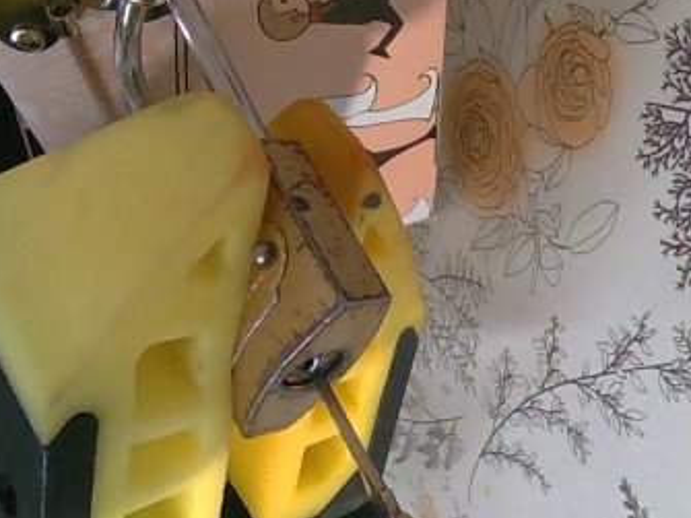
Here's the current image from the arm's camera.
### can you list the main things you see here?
padlock, key, yellow gripper fingers, floral pattern, cartoon picture

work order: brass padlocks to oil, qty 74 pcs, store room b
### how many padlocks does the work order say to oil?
74 pcs

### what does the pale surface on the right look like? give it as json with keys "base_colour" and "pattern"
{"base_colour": "white", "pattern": "floral line drawings"}

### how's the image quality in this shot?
it's a bit soft and grainy, but the main things are still easy to make out.

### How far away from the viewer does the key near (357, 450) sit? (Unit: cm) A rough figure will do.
11 cm

